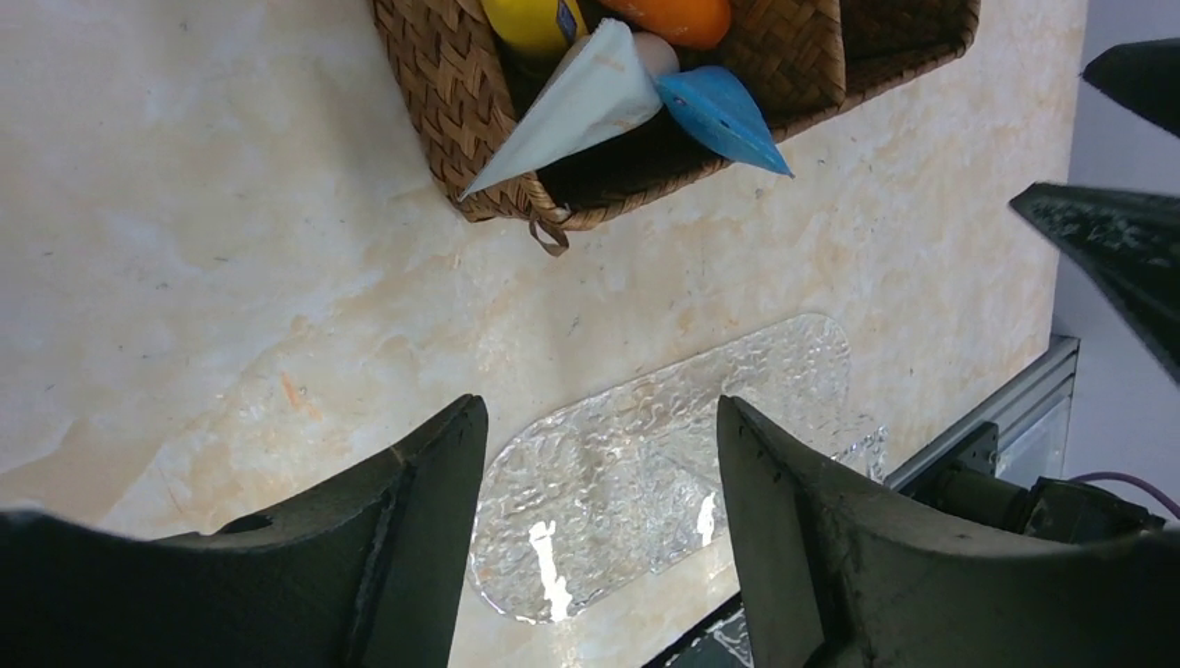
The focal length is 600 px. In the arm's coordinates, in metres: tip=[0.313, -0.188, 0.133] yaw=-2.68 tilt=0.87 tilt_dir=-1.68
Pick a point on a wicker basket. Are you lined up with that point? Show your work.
Wicker basket: at (817, 54)
Where the gripper would land, going straight down: (440, 336)
Gap right in the image ≈ 0.141 m
Gap up in the image ≈ 0.117 m
Image right, in the arm's axes = (cos(yaw), sin(yaw)) = (cos(-2.68), sin(-2.68)) = (-0.895, -0.445)
Image up, in the arm's axes = (-sin(yaw), cos(yaw)) = (0.445, -0.895)
Move = gap right × image right + gap up × image up = 0.141 × (-0.895, -0.445) + 0.117 × (0.445, -0.895) = (-0.074, -0.167) m
Target = tip + move = (0.313, -0.188) + (-0.074, -0.167) = (0.239, -0.355) m
Distance to move = √((-0.074)² + (-0.167)²) = 0.183 m
Lined up (within 0.02 m)? 0.183 ≥ 0.02, so no
